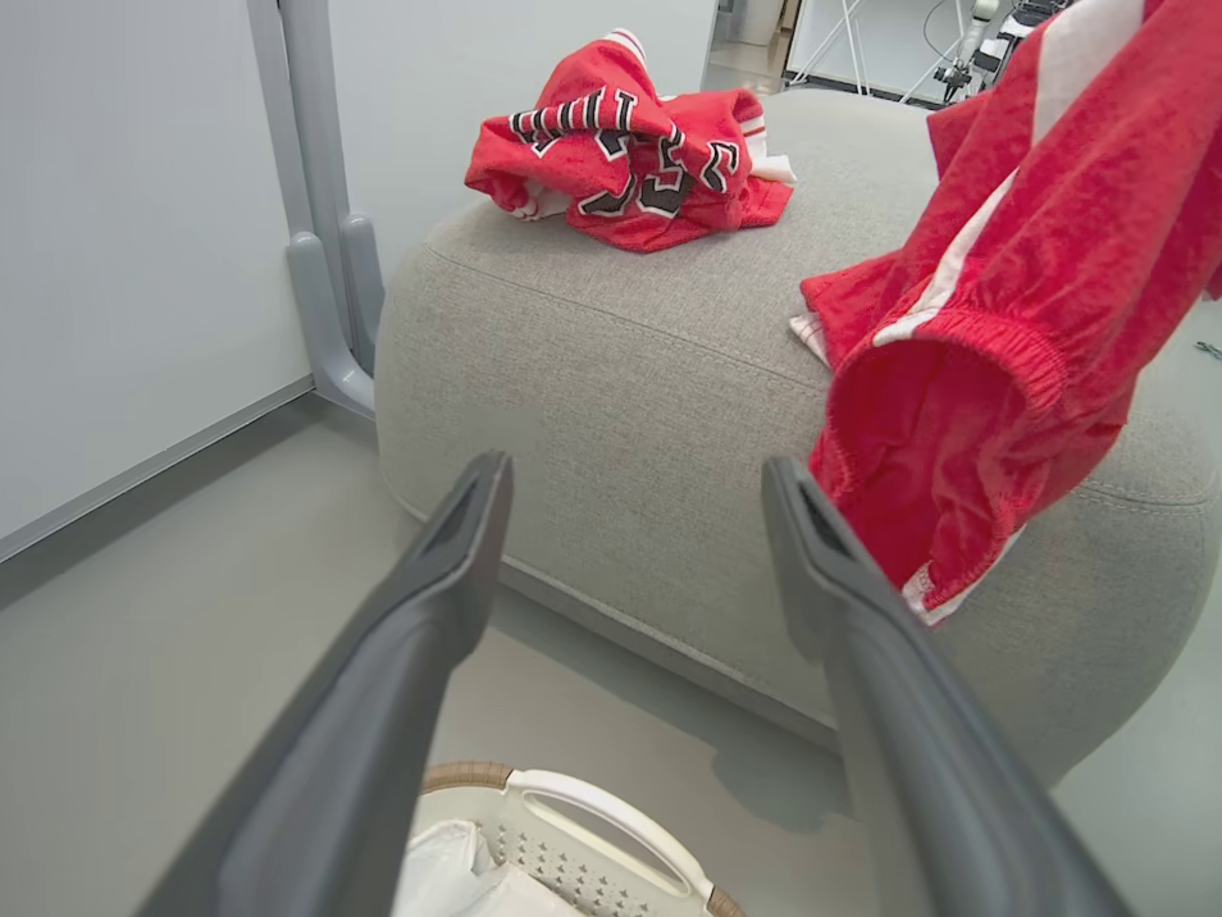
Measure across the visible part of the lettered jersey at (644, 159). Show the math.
Physical span ≈ 16.5 cm
Endpoints: (534, 105), (775, 224)
Apparent span = sqrt((775 - 534)^2 + (224 - 105)^2) = 269 px
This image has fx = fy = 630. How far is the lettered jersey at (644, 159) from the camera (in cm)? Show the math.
Distance from the camera = focal length * physical span / apparent span = 630 * 16.5 / 269 = 38.6 cm
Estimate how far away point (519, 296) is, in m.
0.373
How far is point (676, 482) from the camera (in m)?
0.348
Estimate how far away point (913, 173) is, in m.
0.534
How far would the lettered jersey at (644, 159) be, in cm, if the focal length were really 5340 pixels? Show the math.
Distance from the camera = focal length * physical span / apparent span = 5340 * 16.5 / 269 = 327.5 cm
